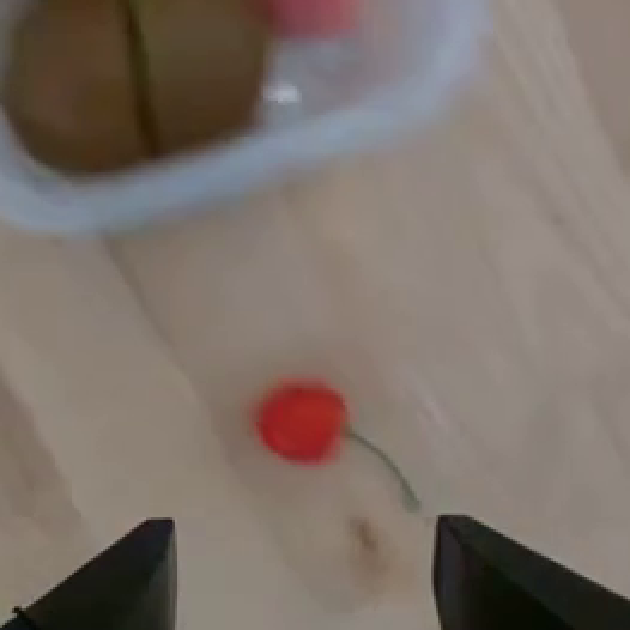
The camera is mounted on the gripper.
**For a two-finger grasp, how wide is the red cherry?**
2.6 centimeters

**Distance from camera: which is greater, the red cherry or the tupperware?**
the red cherry

